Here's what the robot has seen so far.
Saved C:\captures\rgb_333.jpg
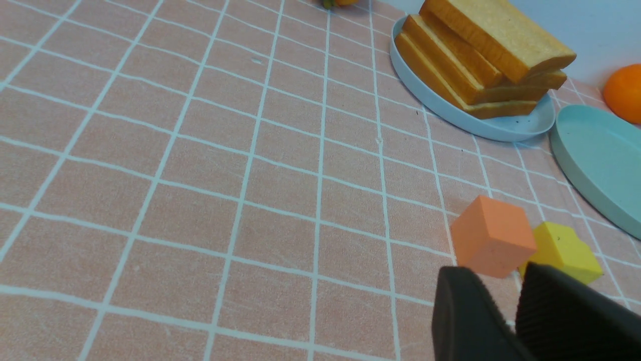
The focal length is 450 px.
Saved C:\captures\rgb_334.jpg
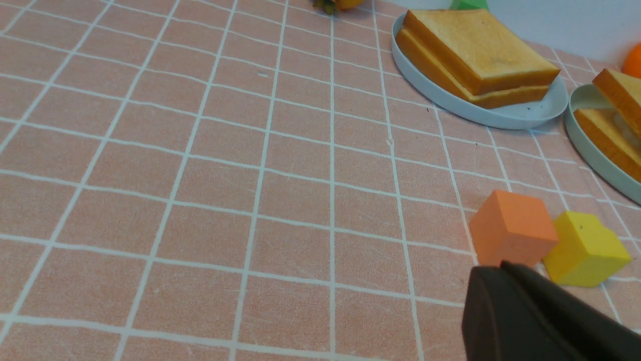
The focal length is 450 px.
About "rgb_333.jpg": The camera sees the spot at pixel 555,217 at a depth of forty-one centimetres.
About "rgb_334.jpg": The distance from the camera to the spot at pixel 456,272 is thirty centimetres.
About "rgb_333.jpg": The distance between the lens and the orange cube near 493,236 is twenty-nine centimetres.
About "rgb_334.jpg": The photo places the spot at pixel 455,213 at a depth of thirty-four centimetres.
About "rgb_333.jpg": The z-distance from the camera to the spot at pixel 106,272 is twenty-one centimetres.
